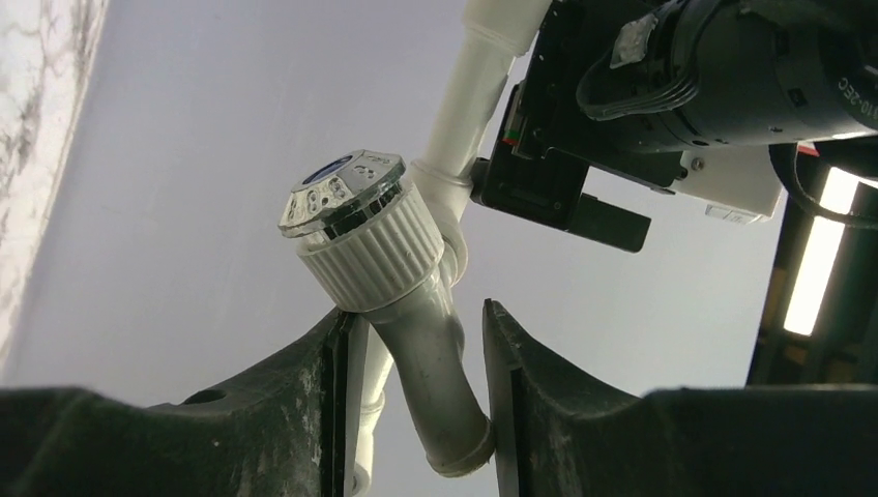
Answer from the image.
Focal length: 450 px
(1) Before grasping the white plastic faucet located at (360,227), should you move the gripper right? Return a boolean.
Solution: false
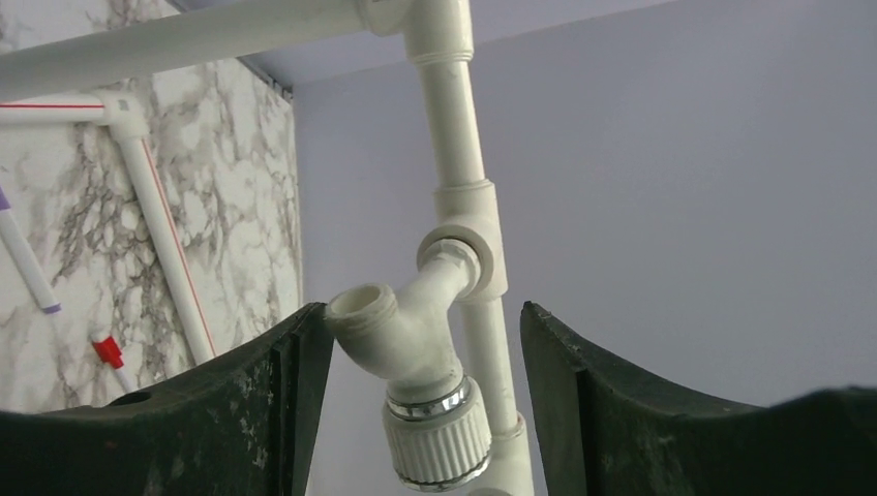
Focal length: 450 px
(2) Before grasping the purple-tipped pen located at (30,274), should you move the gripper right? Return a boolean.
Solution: false
